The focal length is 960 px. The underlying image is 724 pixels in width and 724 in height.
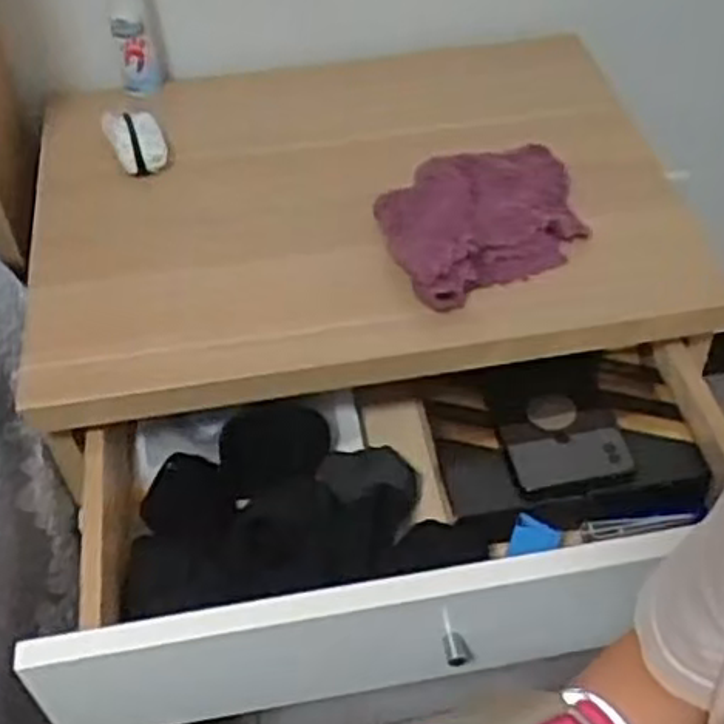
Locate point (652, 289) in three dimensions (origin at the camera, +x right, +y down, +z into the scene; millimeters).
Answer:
(212, -51, 702)

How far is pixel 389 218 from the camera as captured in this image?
0.709 m

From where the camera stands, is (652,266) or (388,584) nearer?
(388,584)

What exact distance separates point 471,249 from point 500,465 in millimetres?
152

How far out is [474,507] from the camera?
27.35 inches

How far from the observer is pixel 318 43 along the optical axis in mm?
1141

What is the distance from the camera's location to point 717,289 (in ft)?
2.244

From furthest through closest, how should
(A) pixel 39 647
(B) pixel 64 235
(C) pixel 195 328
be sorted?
(B) pixel 64 235
(C) pixel 195 328
(A) pixel 39 647

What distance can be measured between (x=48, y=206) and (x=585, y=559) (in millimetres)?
492

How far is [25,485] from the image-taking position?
0.667 metres

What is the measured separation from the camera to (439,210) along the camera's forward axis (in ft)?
2.266

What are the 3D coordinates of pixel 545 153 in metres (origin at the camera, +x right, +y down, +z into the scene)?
(0.148, -0.164, 0.788)

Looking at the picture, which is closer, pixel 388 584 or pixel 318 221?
pixel 388 584

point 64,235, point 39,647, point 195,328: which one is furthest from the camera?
point 64,235

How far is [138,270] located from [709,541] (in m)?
0.525

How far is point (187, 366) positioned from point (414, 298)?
0.165 metres

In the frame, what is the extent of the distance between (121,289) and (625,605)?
420mm

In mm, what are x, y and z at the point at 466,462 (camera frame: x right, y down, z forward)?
(76, 73, 683)

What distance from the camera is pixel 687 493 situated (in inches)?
25.17

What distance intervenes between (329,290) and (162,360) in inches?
5.25

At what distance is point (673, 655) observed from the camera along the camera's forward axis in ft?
1.111

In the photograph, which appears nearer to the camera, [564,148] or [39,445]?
[39,445]

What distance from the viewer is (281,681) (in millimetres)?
586
